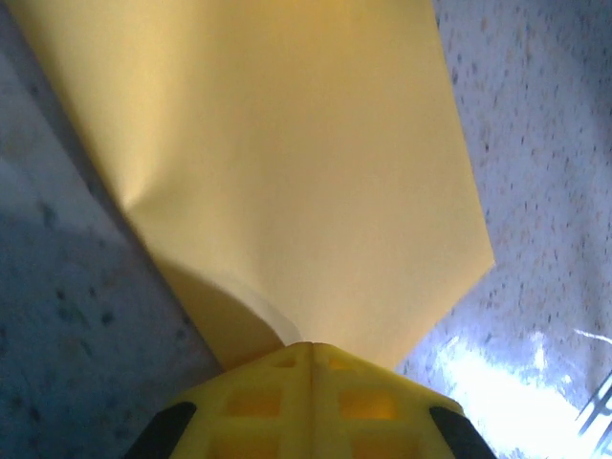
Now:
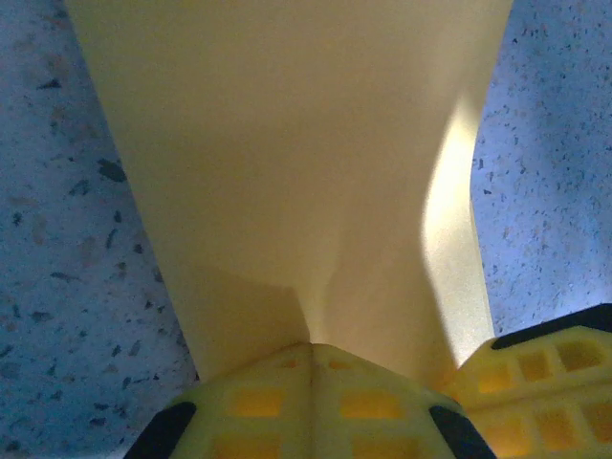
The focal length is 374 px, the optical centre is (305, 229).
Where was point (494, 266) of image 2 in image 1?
[473, 64]
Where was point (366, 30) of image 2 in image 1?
out of view
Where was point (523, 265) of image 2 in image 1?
[506, 73]
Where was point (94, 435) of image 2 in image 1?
out of view
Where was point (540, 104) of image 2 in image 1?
out of view
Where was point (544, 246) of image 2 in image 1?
[529, 57]
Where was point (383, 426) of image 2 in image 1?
on the gripper
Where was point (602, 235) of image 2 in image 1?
[593, 64]
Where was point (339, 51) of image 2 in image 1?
out of view
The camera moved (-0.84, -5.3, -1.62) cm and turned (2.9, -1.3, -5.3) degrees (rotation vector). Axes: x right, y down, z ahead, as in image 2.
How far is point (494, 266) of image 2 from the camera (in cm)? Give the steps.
Match in image 1: (473, 64)
Lens distortion: small
Corrected for the turn = (473, 64) rotated by (-2.9, 1.3, 5.3) degrees = (493, 101)
Parallax in y = 101 − 266 = -165 px
Pixels from centre = 101 − 229 = -128 px
Depth = (focal length × move down − pixels from centre × move ahead) ÷ parallax = (374 × (-5.3) − (-128) × (-1.62)) ÷ (-165) = (-1982.2 − 207.36) ÷ (-165) = -2189.56 ÷ (-165) = 13.3 cm
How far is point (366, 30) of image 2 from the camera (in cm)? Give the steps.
Match in image 1: out of view, so can't triangulate
Depth by eye ≈ 8.9 cm
